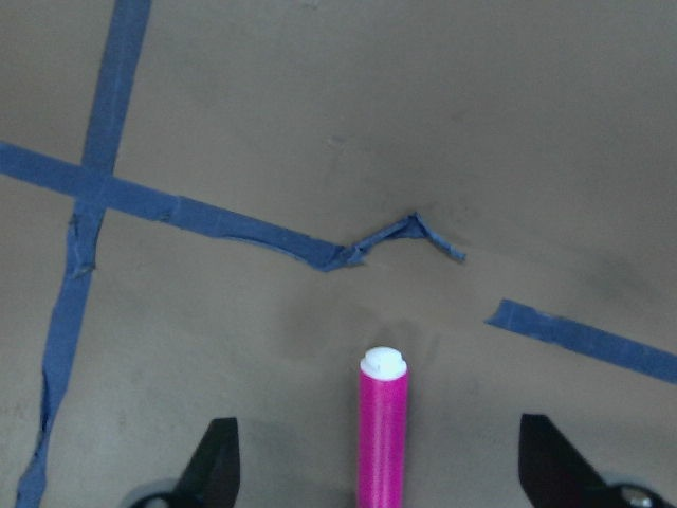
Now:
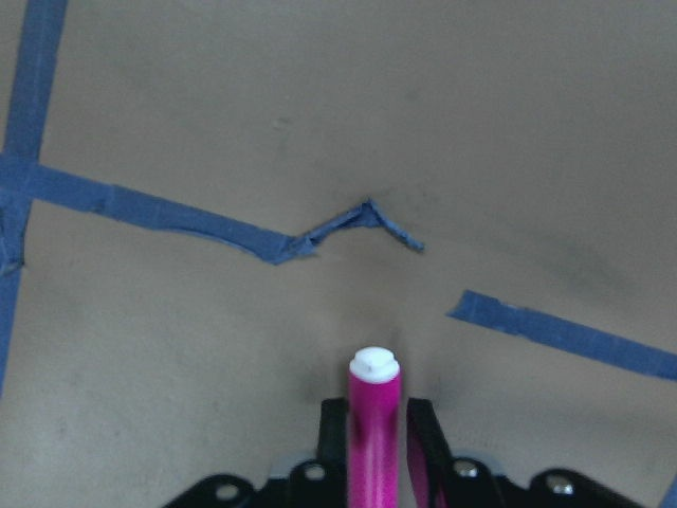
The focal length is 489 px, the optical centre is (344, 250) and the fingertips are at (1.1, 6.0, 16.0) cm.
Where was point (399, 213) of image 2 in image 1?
[442, 225]
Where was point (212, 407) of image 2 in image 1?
[261, 405]
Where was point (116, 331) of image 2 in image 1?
[177, 332]
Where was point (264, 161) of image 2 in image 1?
[319, 176]
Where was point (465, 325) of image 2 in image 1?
[503, 332]
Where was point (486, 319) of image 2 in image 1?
[522, 326]
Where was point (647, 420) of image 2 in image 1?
[675, 427]
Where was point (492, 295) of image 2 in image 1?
[528, 304]
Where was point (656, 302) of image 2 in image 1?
out of view
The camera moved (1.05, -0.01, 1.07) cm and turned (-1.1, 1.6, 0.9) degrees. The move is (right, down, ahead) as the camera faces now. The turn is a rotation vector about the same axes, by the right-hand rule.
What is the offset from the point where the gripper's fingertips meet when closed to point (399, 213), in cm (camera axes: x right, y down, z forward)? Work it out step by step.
In image 1: (442, 225)
Lens distortion: small
With the camera's turn undone = (442, 225) rotated by (1.1, -1.6, -0.9) degrees = (428, 214)
Parallax in x = 428 - 399 = 29 px
Pixels from centre = 428 - 344 = 84 px
Depth = (focal length * move right - pixels from centre * move ahead) / parallax = (489 * 1.05 - 84 * 1.07) / 29 = (513.45 - 89.88) / 29 = 423.57 / 29 = 14.6 cm
Right of the camera = (x - centre x) * depth / focal length = (399 - 344) * 14.6 / 489 = 1.6 cm
Down from the camera = (y - centre y) * depth / focal length = (213 - 250) * 14.6 / 489 = -1.1 cm
Offset = (right, down, depth) - fingertips = (1.6, -1.1, 14.6) - (1.1, 6.0, 16.0) = (0.5, -7.1, -1.4) cm
Between the fingers? no
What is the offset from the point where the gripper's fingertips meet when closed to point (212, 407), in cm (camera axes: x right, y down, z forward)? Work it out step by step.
In image 1: (261, 405)
Lens distortion: small
With the camera's turn undone = (261, 405) rotated by (1.1, -1.6, -0.9) degrees = (250, 397)
Parallax in x = 250 - 212 = 38 px
Pixels from centre = 250 - 344 = -94 px
Depth = (focal length * move right - pixels from centre * move ahead) / parallax = (489 * 1.05 - (-94) * 1.07) / 38 = (513.45 - (-100.58)) / 38 = 614.03 / 38 = 16.2 cm
Right of the camera = (x - centre x) * depth / focal length = (212 - 344) * 16.2 / 489 = -4.4 cm
Down from the camera = (y - centre y) * depth / focal length = (407 - 250) * 16.2 / 489 = 5.2 cm
Offset = (right, down, depth) - fingertips = (-4.4, 5.2, 16.2) - (1.1, 6.0, 16.0) = (-5.5, -0.8, 0.2) cm
Between the fingers? no
